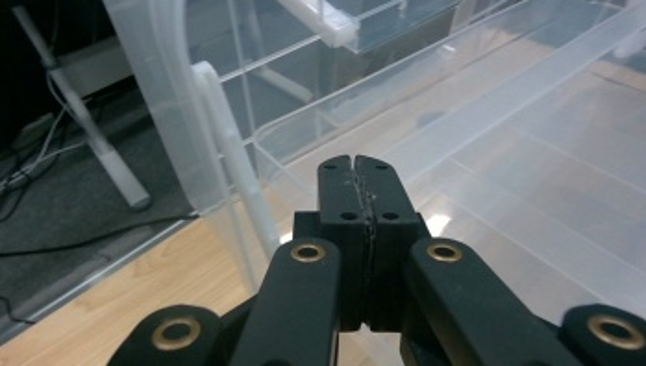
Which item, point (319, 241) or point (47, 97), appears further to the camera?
point (47, 97)

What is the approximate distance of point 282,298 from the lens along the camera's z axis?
0.065 meters

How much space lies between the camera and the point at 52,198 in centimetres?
142.1

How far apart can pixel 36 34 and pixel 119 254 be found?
70.1cm

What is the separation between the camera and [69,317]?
1.093ft

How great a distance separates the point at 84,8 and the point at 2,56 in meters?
0.365

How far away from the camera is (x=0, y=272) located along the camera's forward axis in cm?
120.3

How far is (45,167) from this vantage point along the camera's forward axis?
60.92 inches

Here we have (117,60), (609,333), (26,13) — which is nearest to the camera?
(609,333)

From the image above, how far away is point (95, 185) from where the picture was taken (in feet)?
4.756

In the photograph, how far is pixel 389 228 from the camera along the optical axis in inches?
3.38

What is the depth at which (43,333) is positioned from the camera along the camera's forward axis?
1.064 feet

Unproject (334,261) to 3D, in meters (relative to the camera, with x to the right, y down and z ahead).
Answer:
(0.002, 0.015, 0.075)

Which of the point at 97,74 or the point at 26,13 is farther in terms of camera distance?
the point at 97,74

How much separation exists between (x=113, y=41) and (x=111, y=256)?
0.761 meters

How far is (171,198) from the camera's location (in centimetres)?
137.4

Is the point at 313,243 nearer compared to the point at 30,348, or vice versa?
the point at 313,243

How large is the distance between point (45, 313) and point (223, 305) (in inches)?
41.55

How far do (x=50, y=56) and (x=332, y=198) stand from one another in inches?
58.95

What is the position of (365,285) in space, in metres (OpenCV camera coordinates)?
(0.010, 0.023, 0.090)

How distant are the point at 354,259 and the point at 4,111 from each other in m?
2.024

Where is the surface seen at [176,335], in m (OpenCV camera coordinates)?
(-0.023, 0.024, 0.062)

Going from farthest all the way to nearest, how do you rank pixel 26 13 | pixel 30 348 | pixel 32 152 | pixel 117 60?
pixel 32 152, pixel 117 60, pixel 26 13, pixel 30 348
